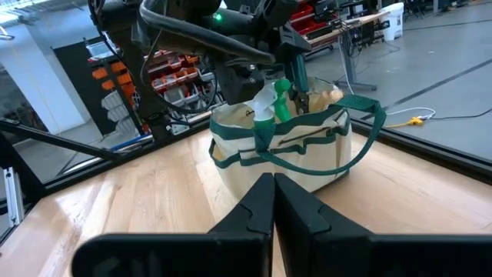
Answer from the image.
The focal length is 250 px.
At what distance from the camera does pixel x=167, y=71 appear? 2.25m.
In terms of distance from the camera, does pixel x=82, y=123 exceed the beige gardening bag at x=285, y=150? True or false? True.
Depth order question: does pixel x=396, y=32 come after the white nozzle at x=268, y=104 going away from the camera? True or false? True.
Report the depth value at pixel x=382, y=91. 2.80m.
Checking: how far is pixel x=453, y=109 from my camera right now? 2.03m.
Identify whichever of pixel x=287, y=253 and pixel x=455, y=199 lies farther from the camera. Pixel x=455, y=199.
